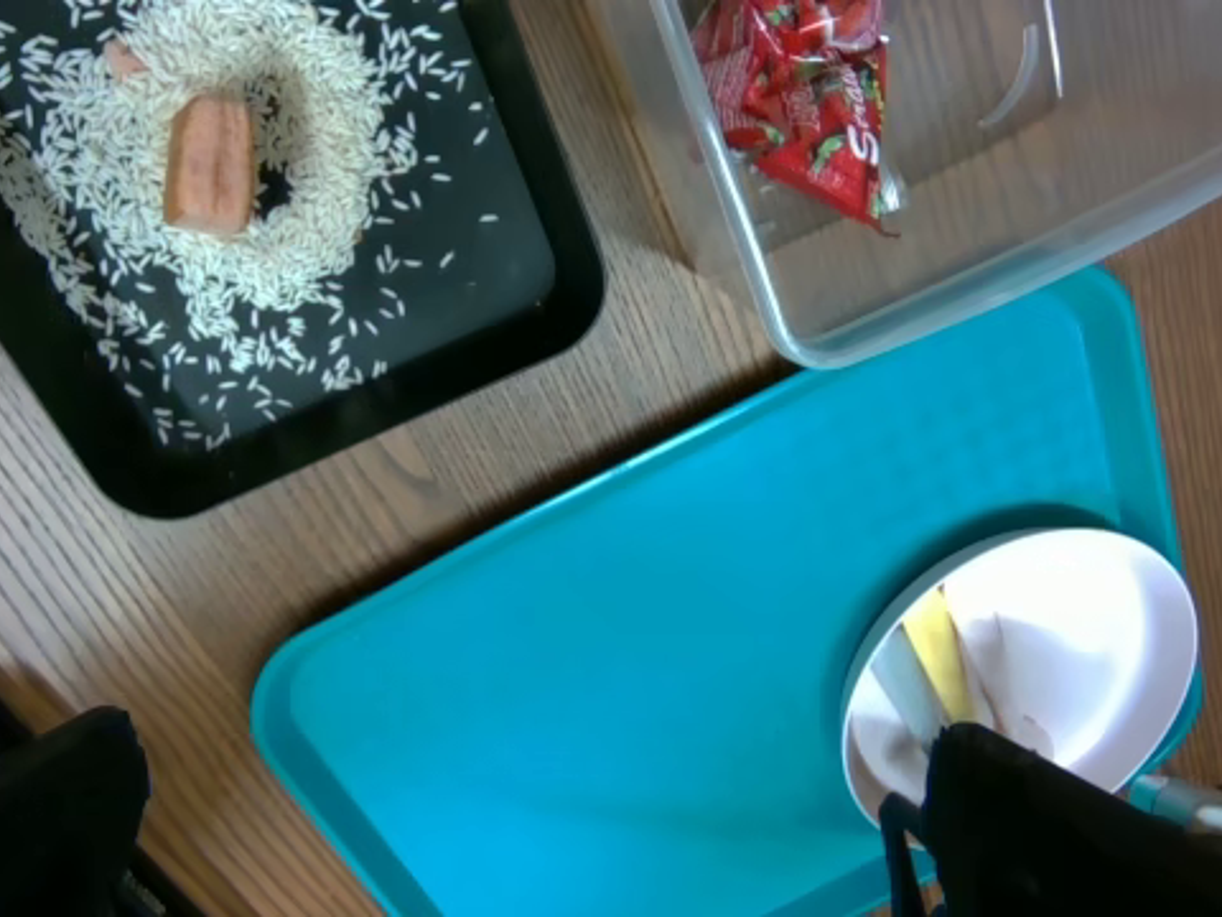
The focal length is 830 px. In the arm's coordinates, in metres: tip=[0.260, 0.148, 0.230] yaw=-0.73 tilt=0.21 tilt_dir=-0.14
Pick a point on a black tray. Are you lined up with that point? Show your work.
Black tray: at (469, 340)
Spot straight below the gripper: (430, 344)
Offset right in the picture ~ 0.015 m
Offset up in the picture ~ 0.001 m
Picture right, in the arm's axes = (cos(yaw), sin(yaw)) = (cos(-0.73), sin(-0.73)) = (0.745, -0.667)
Picture up, in the arm's axes = (-sin(yaw), cos(yaw)) = (0.667, 0.745)
Move = offset right * picture right + offset up * picture up = 0.015 * (0.745, -0.667) + 0.001 * (0.667, 0.745) = (0.012, -0.009) m
Target = tip + move = (0.260, 0.148) + (0.012, -0.009) = (0.272, 0.139) m
Length of the move = sqrt(0.012**2 + (-0.009)**2) = 0.015 m
Lined up (within 0.02 m)? 0.015 < 0.02, so yes
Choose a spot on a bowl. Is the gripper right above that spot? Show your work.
Bowl: at (1070, 599)
Spot straight below the gripper: (430, 344)
Offset right in the picture ~ 0.305 m
Offset up in the picture ~ -0.130 m
Picture right, in the arm's axes = (cos(yaw), sin(yaw)) = (cos(-0.73), sin(-0.73)) = (0.745, -0.667)
Picture up, in the arm's axes = (-sin(yaw), cos(yaw)) = (0.667, 0.745)
Move = offset right * picture right + offset up * picture up = 0.305 * (0.745, -0.667) + (-0.130) * (0.667, 0.745) = (0.141, -0.300) m
Target = tip + move = (0.260, 0.148) + (0.141, -0.300) = (0.401, -0.152) m
Length of the move = sqrt(0.141**2 + (-0.300)**2) = 0.331 m
Lined up (within 0.02 m)? 0.331 >= 0.02, so no
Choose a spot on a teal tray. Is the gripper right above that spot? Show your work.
Teal tray: at (548, 727)
Spot straight below the gripper: (430, 344)
Offset right in the picture ~ 0.049 m
Offset up in the picture ~ -0.181 m
Picture right, in the arm's axes = (cos(yaw), sin(yaw)) = (cos(-0.73), sin(-0.73)) = (0.745, -0.667)
Picture up, in the arm's axes = (-sin(yaw), cos(yaw)) = (0.667, 0.745)
Move = offset right * picture right + offset up * picture up = 0.049 * (0.745, -0.667) + (-0.181) * (0.667, 0.745) = (-0.084, -0.168) m
Target = tip + move = (0.260, 0.148) + (-0.084, -0.168) = (0.176, -0.020) m
Length of the move = sqrt((-0.084)**2 + (-0.168)**2) = 0.188 m
Lined up (within 0.02 m)? 0.188 >= 0.02, so no
